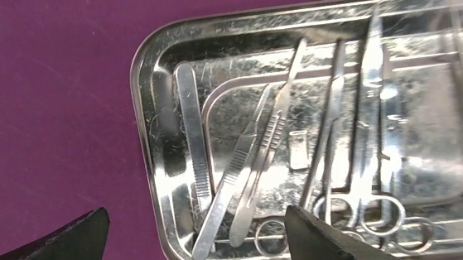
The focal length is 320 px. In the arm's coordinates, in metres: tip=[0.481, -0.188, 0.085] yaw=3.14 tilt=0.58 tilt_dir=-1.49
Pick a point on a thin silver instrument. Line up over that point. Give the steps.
Thin silver instrument: pixel (234, 176)
Where the gripper would land: (205, 170)
Gap right in the picture: about 0.019 m
Gap up in the picture: about -0.005 m
Picture right, in the arm's axes = (cos(yaw), sin(yaw)) = (cos(3.14), sin(3.14)) = (-1.000, 0.002)
Picture up, in the arm's axes = (-sin(yaw), cos(yaw)) = (-0.002, -1.000)
Move = gap right * picture right + gap up * picture up = 0.019 * (-1.000, 0.002) + (-0.005) * (-0.002, -1.000) = (-0.019, 0.005) m
Goal = tip + move = (0.481, -0.188) + (-0.019, 0.005) = (0.462, -0.183) m
Length of the move = sqrt((-0.019)^2 + 0.005^2) = 0.01965 m
Already lined up (within 0.02 m)? 0.01965 < 0.02, so yes
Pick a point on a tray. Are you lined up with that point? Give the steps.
Tray: pixel (238, 54)
Where the gripper would land: (205, 170)
Gap right in the picture: about 0.019 m
Gap up in the picture: about 0.070 m
Picture right, in the arm's axes = (cos(yaw), sin(yaw)) = (cos(3.14), sin(3.14)) = (-1.000, 0.002)
Picture up, in the arm's axes = (-sin(yaw), cos(yaw)) = (-0.002, -1.000)
Move = gap right * picture right + gap up * picture up = 0.019 * (-1.000, 0.002) + 0.070 * (-0.002, -1.000) = (-0.019, -0.070) m
Goal = tip + move = (0.481, -0.188) + (-0.019, -0.070) = (0.462, -0.258) m
Length of the move = sqrt((-0.019)^2 + (-0.070)^2) = 0.073 m
Lined up (within 0.02 m)? 0.073 >= 0.02, so no
